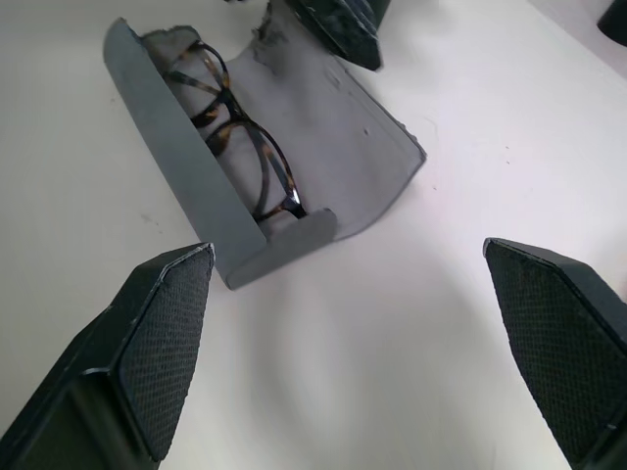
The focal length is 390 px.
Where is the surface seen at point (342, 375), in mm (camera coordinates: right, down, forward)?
(13, 57, 157)

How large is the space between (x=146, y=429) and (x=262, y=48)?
229mm

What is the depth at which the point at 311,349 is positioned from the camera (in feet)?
0.527

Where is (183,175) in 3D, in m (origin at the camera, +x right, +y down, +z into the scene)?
(-0.056, -0.026, 0.170)

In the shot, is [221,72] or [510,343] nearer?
[510,343]

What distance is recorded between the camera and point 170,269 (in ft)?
0.245

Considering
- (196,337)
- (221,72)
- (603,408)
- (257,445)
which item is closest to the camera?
(603,408)

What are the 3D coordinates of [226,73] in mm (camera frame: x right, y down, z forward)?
(-51, -99, 235)

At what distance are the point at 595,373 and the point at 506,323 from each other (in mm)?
29

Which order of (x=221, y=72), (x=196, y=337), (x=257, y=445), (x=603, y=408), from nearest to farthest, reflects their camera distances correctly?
(x=603, y=408) < (x=196, y=337) < (x=257, y=445) < (x=221, y=72)

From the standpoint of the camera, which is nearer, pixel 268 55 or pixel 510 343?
pixel 510 343

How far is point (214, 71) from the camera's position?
0.224 m

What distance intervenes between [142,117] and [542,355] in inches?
7.27

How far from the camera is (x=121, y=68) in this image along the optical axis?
0.194 meters

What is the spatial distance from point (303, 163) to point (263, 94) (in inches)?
2.16

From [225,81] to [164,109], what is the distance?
0.059 metres

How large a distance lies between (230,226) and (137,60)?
106mm

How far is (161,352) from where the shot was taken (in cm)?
6.9

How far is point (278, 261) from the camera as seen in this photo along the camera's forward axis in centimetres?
16.9

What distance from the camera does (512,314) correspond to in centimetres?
8.7

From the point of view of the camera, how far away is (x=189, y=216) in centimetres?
16.7

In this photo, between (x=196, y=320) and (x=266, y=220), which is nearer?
(x=196, y=320)

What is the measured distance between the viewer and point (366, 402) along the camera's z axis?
0.152 metres
